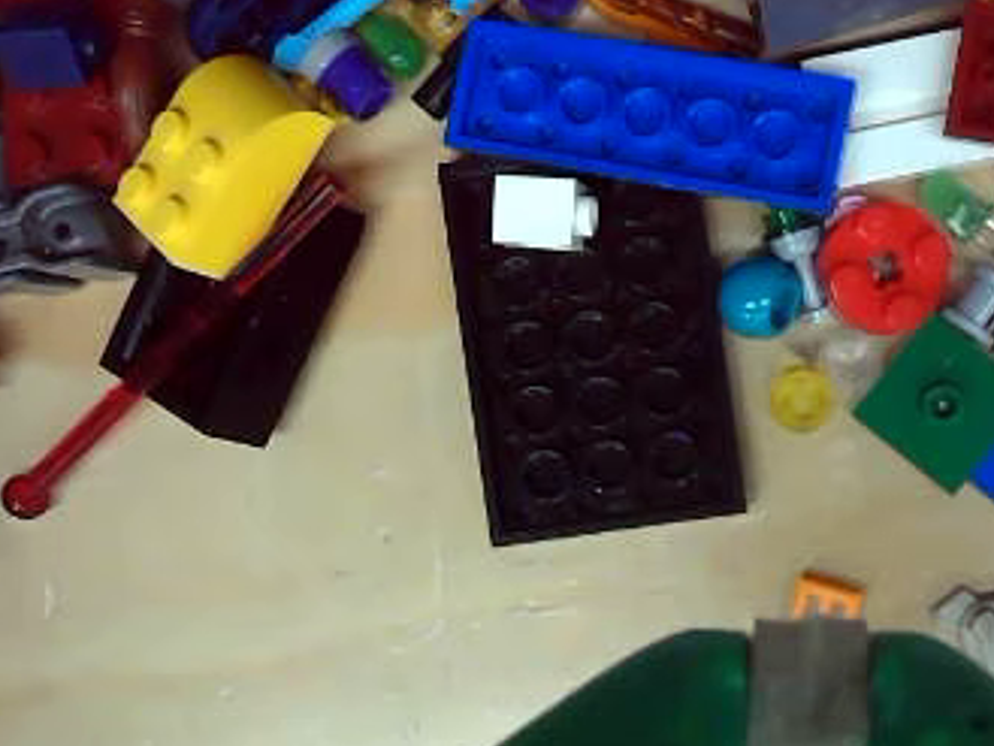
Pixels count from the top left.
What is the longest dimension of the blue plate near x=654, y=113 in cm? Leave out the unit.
7.0

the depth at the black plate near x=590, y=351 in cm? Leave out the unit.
19.9

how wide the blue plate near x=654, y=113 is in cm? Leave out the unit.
2.5

